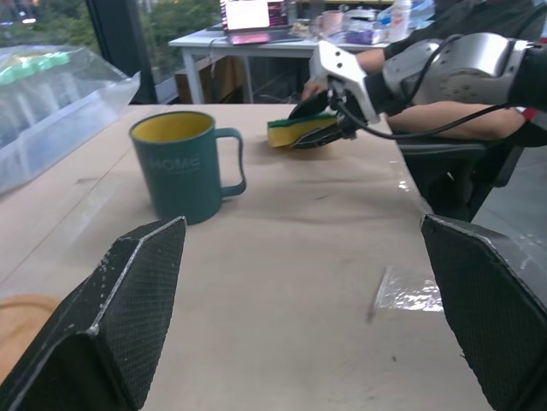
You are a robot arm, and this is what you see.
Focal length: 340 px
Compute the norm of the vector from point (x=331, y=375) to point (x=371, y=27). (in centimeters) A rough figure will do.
139 cm.

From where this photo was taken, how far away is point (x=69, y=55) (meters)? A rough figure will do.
0.48 m.

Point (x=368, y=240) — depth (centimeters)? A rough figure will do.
32 cm.

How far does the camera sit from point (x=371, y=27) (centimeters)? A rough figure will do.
130 cm.

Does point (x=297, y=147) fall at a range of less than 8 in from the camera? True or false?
False.

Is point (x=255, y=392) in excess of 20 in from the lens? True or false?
False.

